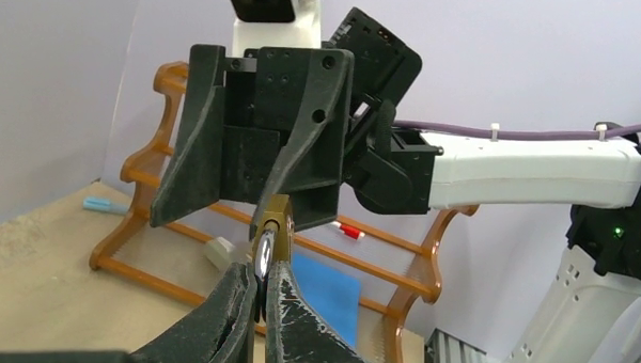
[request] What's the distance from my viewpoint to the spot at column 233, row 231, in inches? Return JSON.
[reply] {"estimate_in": 33.4}
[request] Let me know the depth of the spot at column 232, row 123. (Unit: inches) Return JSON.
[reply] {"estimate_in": 11.9}
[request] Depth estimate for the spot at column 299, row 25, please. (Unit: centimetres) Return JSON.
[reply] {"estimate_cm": 29.2}
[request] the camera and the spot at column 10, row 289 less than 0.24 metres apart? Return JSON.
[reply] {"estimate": false}
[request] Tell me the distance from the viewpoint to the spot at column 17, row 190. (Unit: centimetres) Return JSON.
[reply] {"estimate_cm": 69.4}
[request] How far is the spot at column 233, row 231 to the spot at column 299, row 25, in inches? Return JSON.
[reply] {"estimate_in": 23.9}
